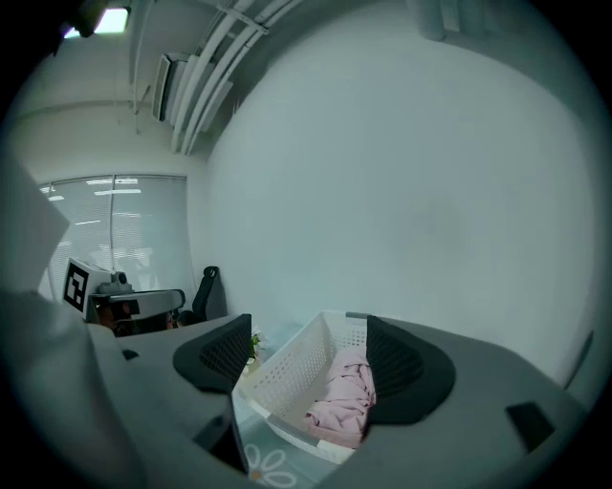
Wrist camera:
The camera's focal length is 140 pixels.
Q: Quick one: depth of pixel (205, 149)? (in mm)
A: Roughly 1716 mm.
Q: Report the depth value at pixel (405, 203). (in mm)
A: Roughly 371 mm.
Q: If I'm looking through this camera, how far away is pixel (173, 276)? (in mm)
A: Roughly 1518 mm.
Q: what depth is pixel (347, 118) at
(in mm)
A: Roughly 438 mm.
